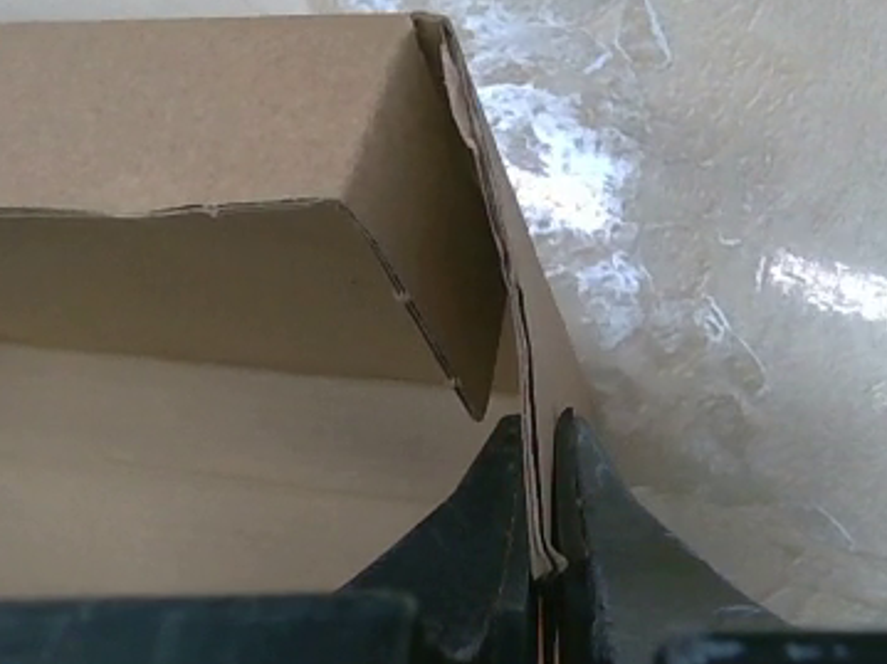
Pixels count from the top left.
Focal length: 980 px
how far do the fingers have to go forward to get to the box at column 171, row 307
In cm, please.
4.1cm.
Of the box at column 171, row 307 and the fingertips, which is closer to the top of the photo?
The box at column 171, row 307.
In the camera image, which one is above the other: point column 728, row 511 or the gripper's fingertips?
The gripper's fingertips.
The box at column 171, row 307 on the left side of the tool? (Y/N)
Y.
